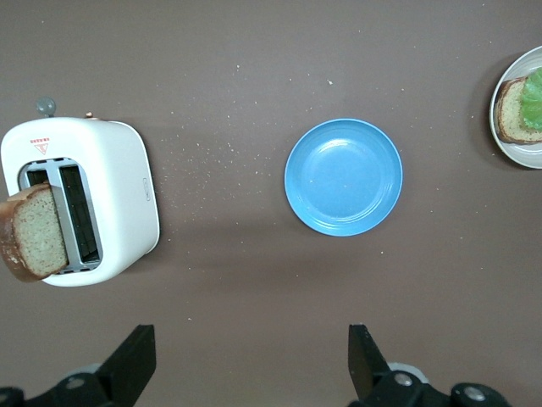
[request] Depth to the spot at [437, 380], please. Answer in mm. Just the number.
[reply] 644
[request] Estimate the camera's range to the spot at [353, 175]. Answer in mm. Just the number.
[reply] 565
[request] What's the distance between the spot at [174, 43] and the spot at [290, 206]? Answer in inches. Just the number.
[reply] 13.1
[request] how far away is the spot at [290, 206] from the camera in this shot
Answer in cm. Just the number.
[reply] 58.3
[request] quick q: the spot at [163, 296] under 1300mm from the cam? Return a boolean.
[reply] true
